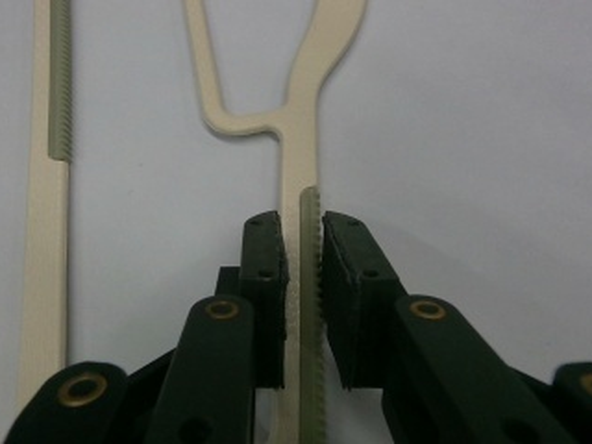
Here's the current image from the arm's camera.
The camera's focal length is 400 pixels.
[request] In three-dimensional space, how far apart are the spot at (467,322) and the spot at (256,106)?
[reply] 0.083 metres
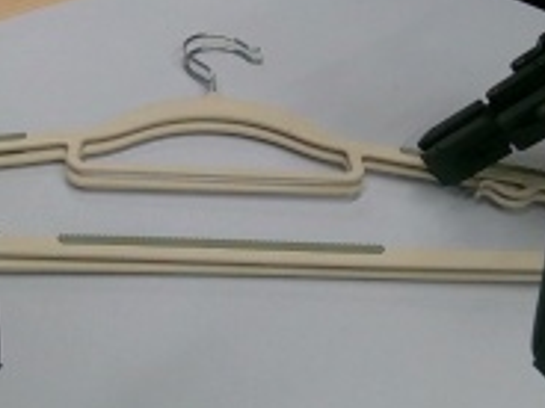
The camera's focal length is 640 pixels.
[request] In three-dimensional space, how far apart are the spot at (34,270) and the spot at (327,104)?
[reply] 0.216 metres
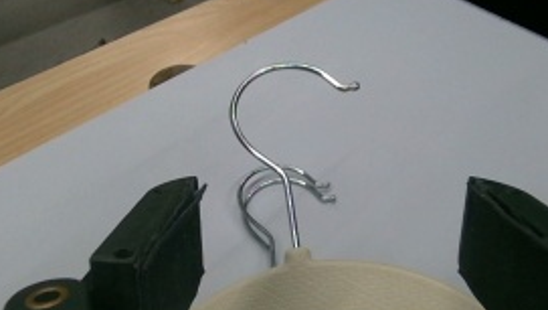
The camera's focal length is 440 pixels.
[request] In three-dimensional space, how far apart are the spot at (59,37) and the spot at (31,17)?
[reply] 0.165 metres
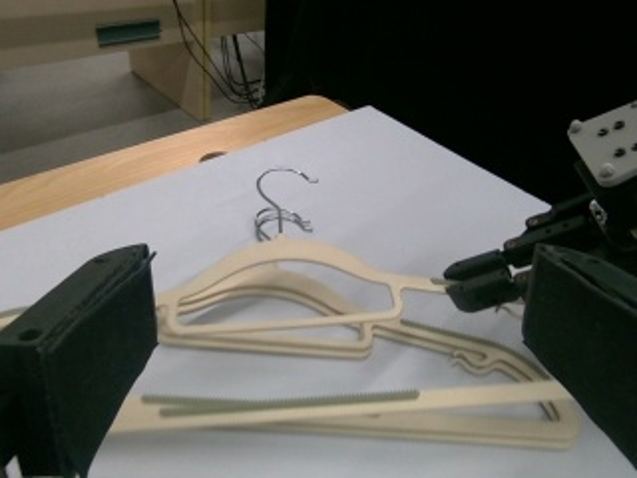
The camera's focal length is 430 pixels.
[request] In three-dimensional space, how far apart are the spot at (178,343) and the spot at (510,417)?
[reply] 0.232 metres
